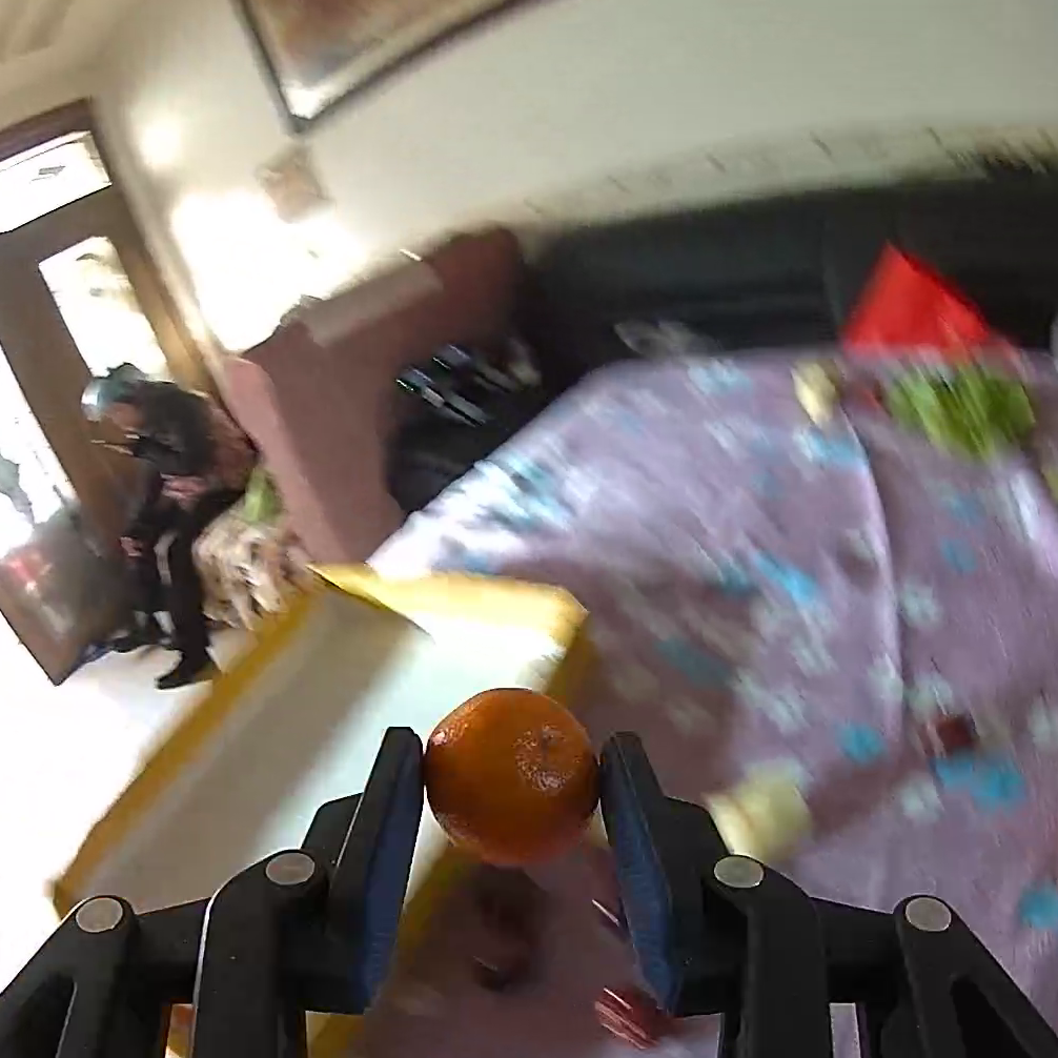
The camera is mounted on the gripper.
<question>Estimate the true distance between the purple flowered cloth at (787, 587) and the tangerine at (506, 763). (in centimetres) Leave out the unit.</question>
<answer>31.0</answer>
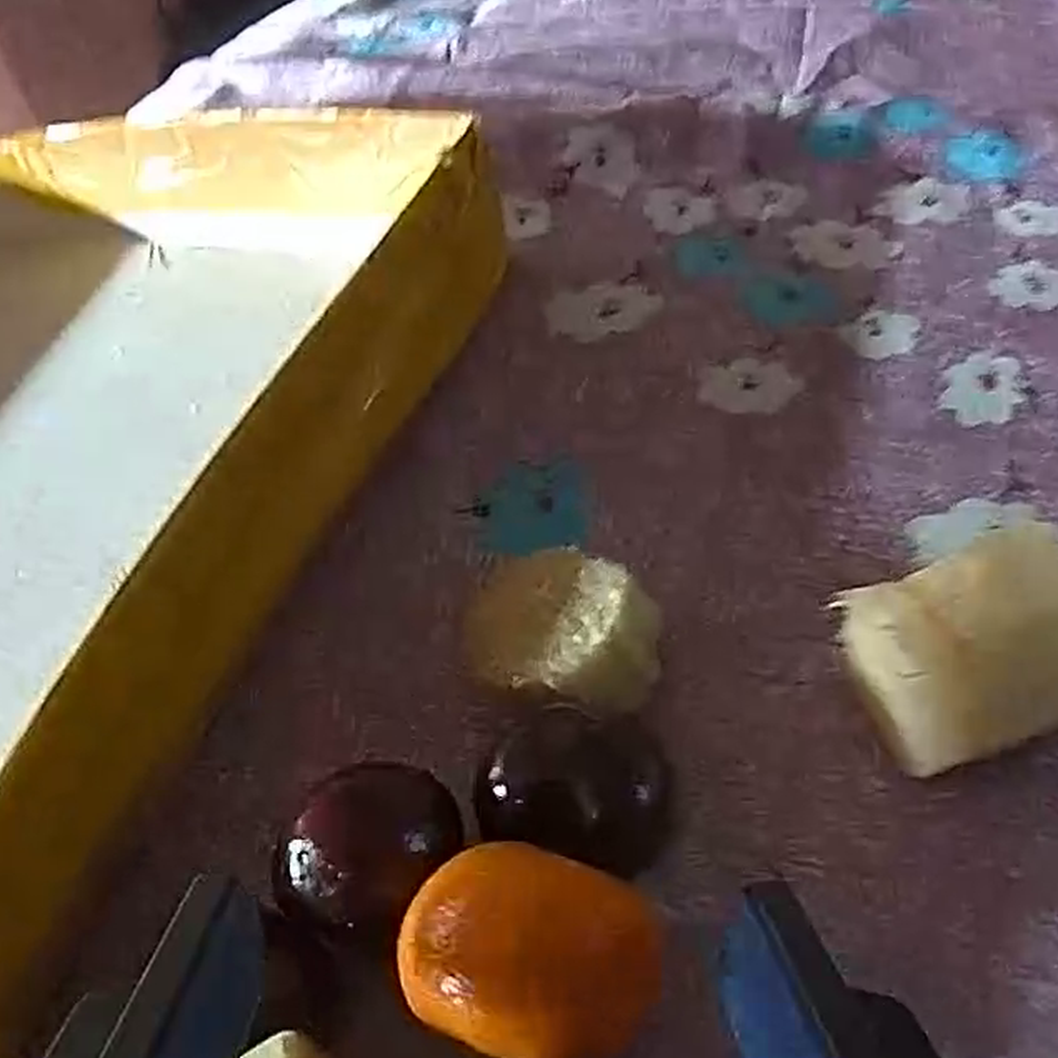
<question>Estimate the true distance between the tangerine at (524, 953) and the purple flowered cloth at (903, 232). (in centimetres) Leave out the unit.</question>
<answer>19.4</answer>
